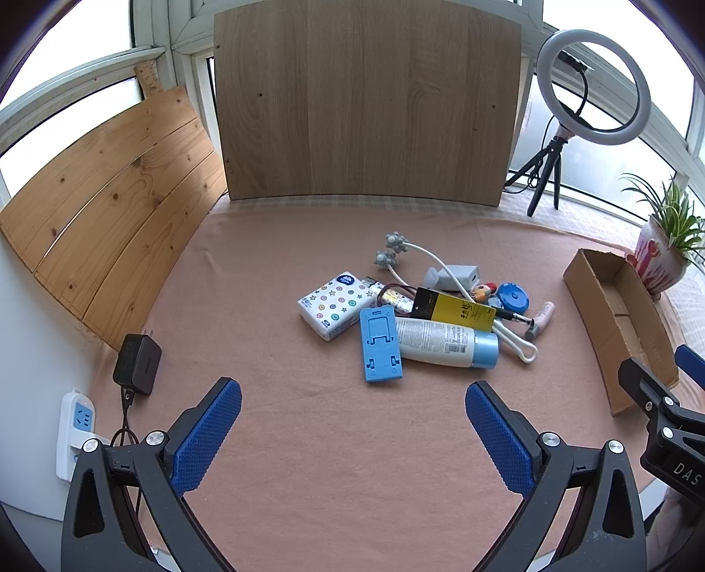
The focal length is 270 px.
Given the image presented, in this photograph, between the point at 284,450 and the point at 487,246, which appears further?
the point at 487,246

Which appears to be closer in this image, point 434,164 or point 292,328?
point 292,328

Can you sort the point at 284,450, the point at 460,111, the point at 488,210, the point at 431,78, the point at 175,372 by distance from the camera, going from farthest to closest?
the point at 488,210, the point at 460,111, the point at 431,78, the point at 175,372, the point at 284,450

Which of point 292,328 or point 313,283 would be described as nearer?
point 292,328

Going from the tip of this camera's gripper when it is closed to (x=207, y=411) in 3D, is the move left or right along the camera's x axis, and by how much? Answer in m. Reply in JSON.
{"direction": "left", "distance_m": 0.051}

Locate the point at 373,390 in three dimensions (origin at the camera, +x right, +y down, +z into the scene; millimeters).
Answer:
(19, 91, 261)

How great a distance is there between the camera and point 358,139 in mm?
414

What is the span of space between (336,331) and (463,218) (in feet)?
1.038

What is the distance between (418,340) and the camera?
0.885 ft

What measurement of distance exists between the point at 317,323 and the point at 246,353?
0.295 ft

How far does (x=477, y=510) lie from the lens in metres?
0.178

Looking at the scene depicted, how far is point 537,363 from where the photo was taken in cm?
27.2

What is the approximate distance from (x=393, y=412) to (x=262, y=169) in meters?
0.461

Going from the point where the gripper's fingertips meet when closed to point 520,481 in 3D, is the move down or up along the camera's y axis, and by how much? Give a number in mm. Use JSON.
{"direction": "down", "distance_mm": 20}

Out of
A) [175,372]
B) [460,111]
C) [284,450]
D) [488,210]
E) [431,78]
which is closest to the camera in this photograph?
[284,450]

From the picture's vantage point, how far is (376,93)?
13.99 inches

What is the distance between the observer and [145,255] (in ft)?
1.010

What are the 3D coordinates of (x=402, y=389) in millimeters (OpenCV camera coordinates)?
(49, 90, 261)

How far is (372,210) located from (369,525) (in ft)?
1.475

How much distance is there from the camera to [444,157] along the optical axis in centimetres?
42.8

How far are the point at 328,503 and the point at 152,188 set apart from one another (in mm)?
481

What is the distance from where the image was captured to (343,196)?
482mm

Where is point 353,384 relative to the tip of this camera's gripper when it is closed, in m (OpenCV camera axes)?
(0.000, 0.050, 0.135)

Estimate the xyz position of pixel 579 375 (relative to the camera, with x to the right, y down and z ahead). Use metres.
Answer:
(0.296, 0.099, 0.255)

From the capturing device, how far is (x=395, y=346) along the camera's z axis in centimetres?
26.7

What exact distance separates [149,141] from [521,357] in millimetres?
623

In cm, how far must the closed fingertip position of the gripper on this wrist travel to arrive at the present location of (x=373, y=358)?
14.0
